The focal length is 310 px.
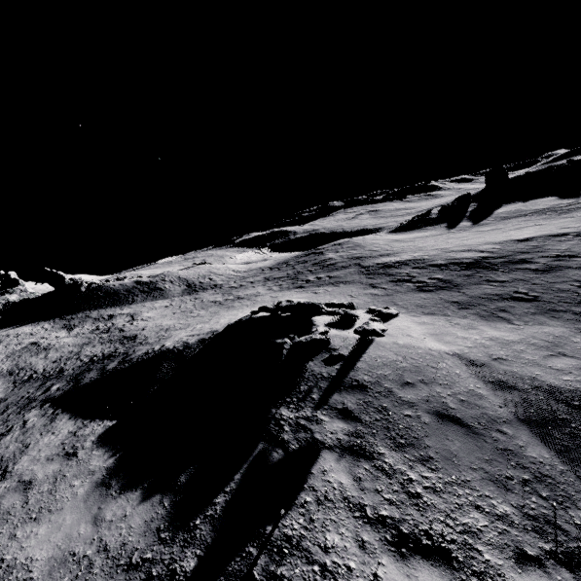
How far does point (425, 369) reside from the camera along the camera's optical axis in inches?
357

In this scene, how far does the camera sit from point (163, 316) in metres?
25.5

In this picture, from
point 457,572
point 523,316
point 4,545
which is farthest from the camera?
point 523,316

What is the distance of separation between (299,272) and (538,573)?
24105mm

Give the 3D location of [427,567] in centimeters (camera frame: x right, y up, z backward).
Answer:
(207, -417, -471)

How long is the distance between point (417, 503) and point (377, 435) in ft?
5.63

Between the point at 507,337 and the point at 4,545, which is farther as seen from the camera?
the point at 507,337

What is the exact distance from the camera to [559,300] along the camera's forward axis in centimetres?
1140

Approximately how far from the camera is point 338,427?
7.62 meters

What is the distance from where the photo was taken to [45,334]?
2846 centimetres

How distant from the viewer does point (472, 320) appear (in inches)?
454

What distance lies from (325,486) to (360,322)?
7.34 m

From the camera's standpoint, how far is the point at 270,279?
28.9 meters

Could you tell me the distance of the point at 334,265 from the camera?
2564 centimetres

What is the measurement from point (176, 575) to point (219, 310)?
57.1ft

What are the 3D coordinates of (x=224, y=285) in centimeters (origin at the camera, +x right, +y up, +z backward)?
(-699, 53, -3328)

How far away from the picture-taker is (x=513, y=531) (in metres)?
5.15

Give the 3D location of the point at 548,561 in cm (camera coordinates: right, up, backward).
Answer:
(393, -411, -472)

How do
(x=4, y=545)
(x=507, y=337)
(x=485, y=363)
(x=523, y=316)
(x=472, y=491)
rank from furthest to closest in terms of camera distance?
(x=523, y=316), (x=507, y=337), (x=485, y=363), (x=4, y=545), (x=472, y=491)

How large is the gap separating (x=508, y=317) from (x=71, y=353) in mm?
24956

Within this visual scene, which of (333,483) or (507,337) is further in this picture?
(507,337)

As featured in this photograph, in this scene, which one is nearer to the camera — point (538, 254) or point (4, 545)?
point (4, 545)

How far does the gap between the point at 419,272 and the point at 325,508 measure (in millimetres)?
15082
